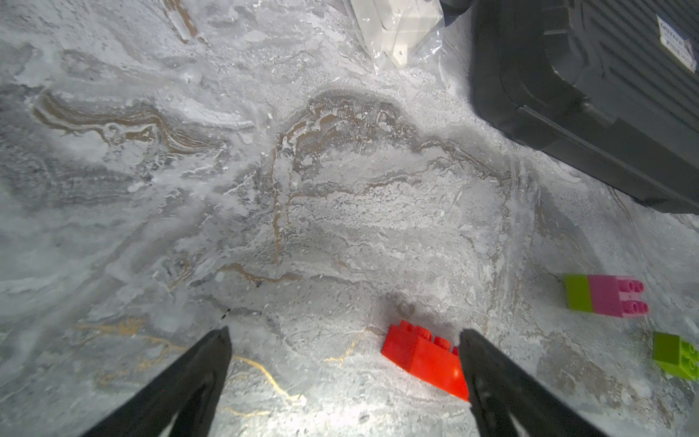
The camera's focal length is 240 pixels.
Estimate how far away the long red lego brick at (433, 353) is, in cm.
13.3
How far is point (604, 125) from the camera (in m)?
0.198
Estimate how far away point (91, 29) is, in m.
0.137
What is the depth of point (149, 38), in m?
0.147
